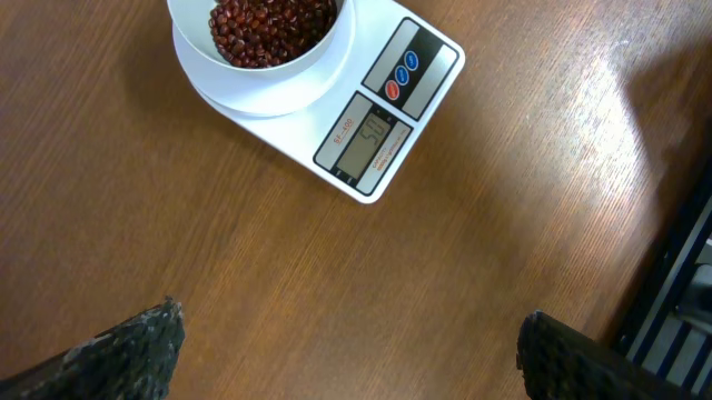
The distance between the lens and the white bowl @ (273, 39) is 26.6cm.
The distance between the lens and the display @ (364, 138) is 29.2cm.
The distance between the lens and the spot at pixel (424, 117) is 29.6cm.
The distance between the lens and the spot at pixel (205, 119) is 31.6cm.
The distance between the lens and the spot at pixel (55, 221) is 31.5cm.
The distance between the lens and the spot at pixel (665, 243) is 29.7cm.
